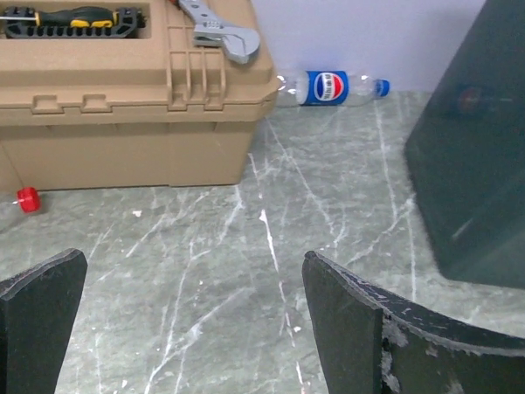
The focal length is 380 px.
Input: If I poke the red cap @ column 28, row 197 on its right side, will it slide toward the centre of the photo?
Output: no
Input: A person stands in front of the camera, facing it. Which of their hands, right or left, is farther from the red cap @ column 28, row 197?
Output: left
